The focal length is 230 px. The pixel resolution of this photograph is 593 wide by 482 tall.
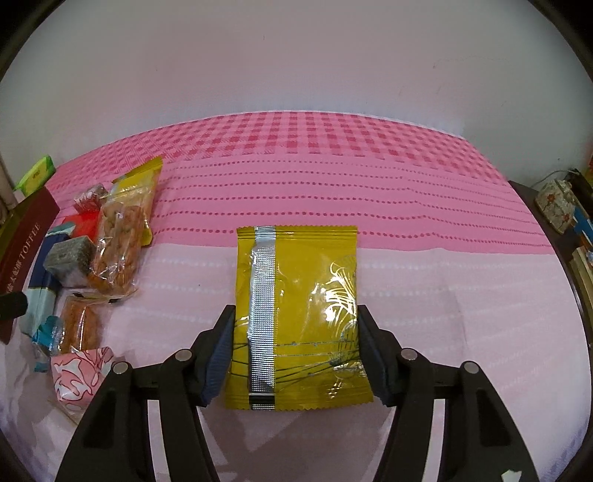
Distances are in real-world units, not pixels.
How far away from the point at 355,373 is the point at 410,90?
42.7 centimetres

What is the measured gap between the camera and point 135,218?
14.5 centimetres

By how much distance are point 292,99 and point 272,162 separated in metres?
0.191

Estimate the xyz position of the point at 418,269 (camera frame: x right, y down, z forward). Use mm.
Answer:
(86, 13, 142)

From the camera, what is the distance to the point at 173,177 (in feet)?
0.702

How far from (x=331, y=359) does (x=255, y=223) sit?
11.2 cm

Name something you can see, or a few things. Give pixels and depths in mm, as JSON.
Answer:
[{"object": "yellow packet", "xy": [297, 315], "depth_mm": 103}]

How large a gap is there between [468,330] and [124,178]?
322 mm

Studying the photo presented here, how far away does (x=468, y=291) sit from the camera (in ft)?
0.425

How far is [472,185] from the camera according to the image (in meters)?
0.216

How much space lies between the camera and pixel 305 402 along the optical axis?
0.089 metres

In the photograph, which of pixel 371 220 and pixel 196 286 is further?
pixel 371 220

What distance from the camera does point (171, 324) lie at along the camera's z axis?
0.118 m

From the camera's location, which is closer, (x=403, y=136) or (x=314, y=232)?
(x=314, y=232)

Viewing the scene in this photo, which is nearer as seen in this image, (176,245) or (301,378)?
(301,378)

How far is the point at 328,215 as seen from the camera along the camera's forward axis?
17.3 centimetres

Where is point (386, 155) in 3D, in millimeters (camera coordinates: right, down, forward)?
(108, -113, 239)

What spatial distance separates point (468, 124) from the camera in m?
0.311
